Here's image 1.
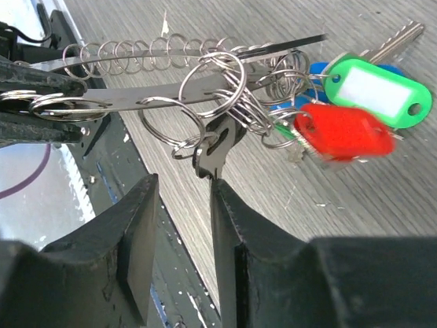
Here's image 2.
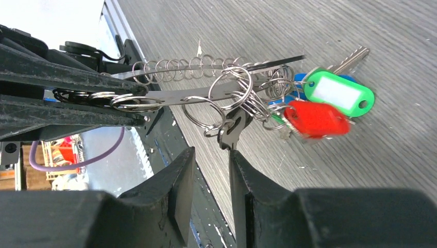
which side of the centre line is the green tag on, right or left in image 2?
right
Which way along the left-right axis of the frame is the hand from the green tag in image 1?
left
